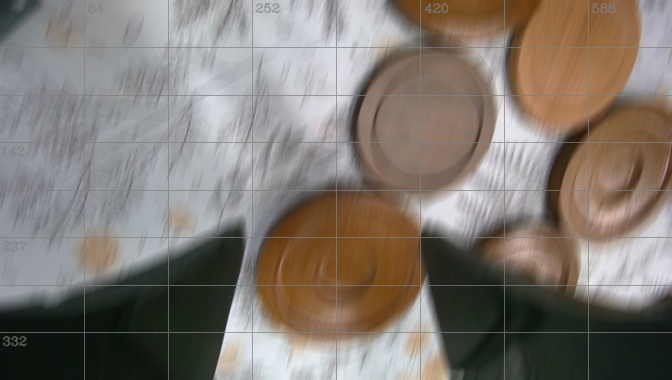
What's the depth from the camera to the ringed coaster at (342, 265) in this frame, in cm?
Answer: About 21.3 cm
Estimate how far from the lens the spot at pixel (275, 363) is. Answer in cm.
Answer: About 23.5 cm
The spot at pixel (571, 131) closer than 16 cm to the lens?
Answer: No
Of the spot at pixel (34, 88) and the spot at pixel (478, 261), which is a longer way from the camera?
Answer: The spot at pixel (34, 88)
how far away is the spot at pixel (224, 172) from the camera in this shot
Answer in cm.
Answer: About 18.4 cm
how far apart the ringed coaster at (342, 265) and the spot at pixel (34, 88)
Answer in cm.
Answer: About 17.8 cm
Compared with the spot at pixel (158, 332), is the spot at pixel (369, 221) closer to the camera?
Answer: No
